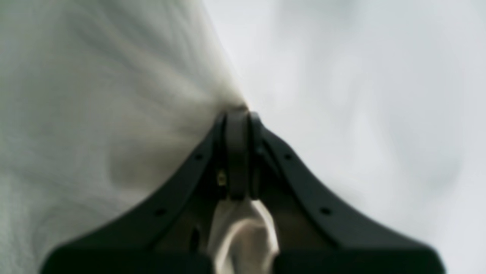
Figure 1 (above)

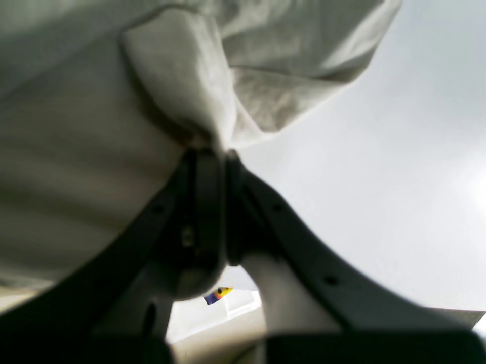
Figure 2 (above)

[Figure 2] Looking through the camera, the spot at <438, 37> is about 0.150 metres away.
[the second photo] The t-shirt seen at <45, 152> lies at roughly 0.107 metres from the camera.
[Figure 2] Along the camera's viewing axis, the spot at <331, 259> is 0.067 metres out.
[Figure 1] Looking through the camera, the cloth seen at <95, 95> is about 0.113 metres away.
